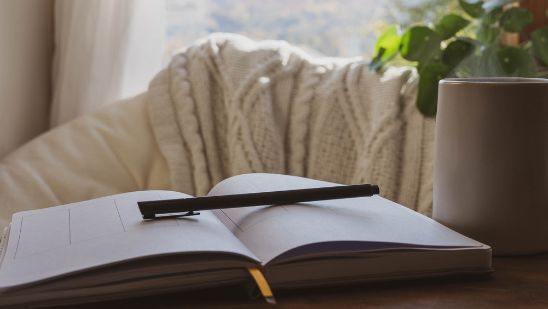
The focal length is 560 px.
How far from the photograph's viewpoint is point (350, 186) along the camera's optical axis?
49 centimetres

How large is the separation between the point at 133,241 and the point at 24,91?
1311 mm

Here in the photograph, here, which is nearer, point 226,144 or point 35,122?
point 226,144

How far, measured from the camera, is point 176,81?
132cm

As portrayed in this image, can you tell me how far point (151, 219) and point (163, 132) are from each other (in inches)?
34.0

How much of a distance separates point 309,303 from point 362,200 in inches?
6.7

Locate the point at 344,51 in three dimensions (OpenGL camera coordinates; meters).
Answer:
(0.23, 0.34, -1.82)

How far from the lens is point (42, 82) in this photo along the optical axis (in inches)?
64.3

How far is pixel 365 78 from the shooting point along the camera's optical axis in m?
1.27

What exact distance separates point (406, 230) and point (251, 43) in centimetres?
100

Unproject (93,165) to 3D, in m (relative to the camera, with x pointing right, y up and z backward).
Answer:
(-0.40, -0.02, -1.28)

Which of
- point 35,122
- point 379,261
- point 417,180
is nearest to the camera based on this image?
point 379,261

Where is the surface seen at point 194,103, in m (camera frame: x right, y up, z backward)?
(-0.18, 0.12, -1.30)

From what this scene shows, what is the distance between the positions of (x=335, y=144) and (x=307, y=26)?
72cm

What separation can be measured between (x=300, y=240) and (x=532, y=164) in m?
0.21

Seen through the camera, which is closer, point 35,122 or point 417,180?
point 417,180

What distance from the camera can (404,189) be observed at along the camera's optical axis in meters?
1.18

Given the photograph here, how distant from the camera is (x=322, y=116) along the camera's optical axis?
1.26 meters

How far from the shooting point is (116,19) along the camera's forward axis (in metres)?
1.56

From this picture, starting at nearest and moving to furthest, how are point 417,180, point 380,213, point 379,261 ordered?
point 379,261 → point 380,213 → point 417,180

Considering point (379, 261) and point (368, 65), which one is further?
point (368, 65)

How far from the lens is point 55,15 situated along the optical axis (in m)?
1.59

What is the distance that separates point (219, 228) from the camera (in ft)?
1.46
